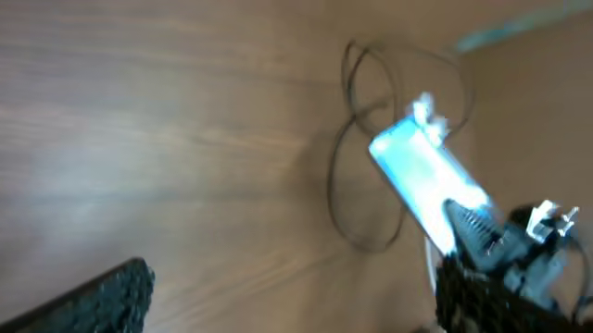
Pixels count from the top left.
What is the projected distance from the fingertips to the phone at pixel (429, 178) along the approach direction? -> 22.8 cm forward.
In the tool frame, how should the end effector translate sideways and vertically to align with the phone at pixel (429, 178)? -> The sideways and vertical offset from the gripper's axis to the phone at pixel (429, 178) is 14.9 cm to the right and 8.9 cm down.
